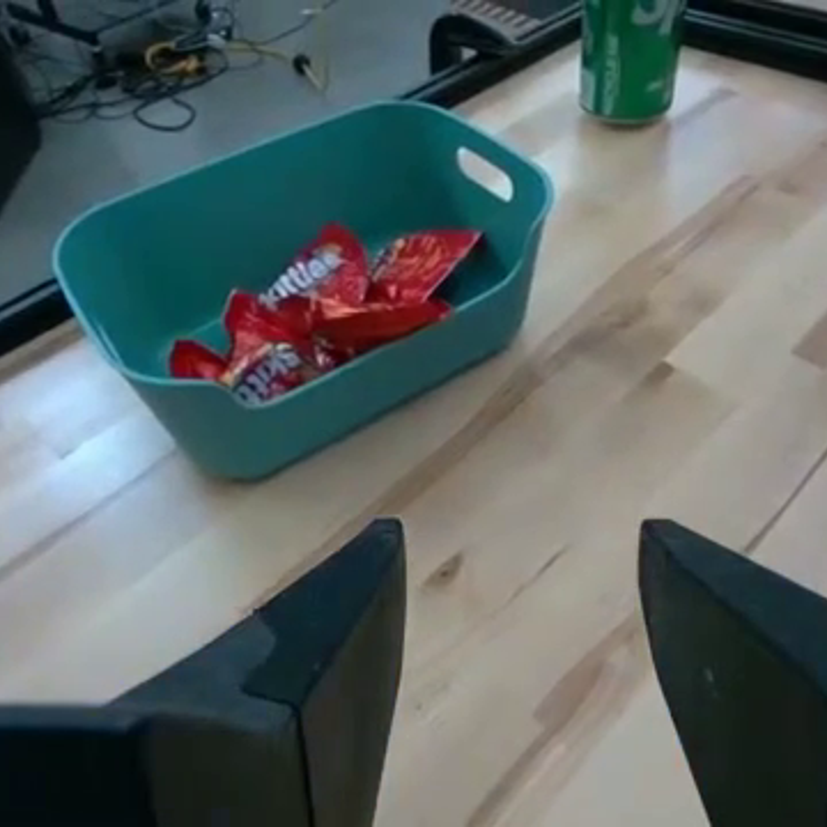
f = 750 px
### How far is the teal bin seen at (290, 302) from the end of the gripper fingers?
11.0 inches

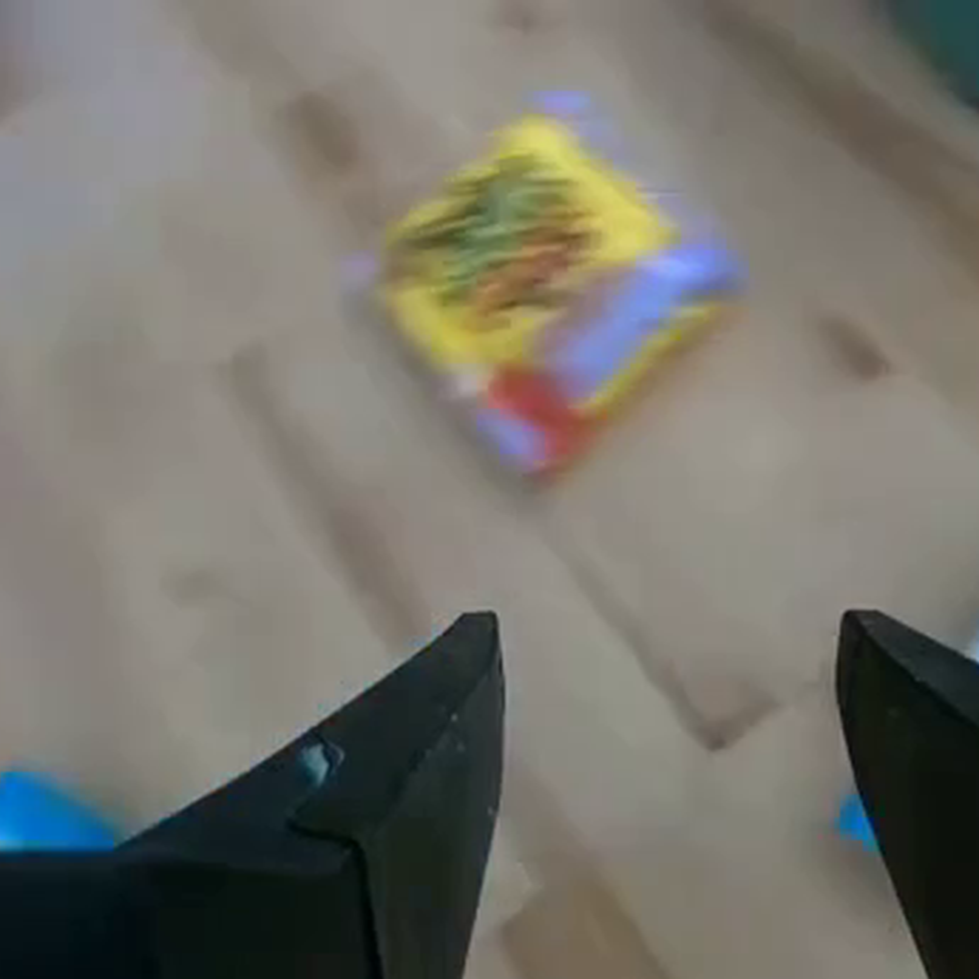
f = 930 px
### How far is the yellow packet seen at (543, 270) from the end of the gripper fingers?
5.3 inches

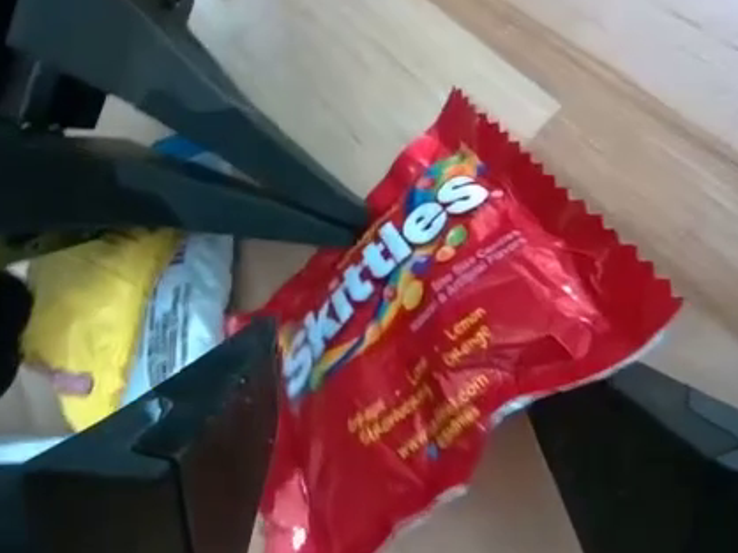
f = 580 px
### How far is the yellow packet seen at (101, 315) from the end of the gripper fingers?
3.0 inches

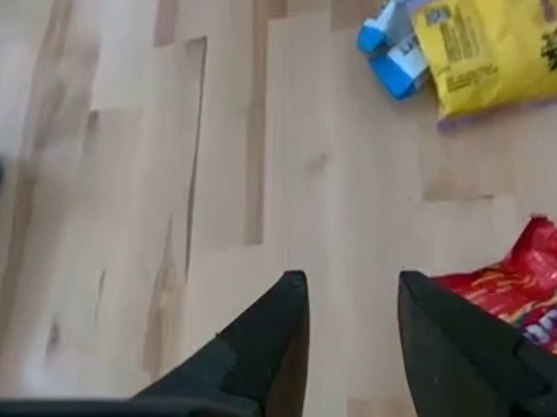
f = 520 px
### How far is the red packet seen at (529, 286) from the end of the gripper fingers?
5.4 inches

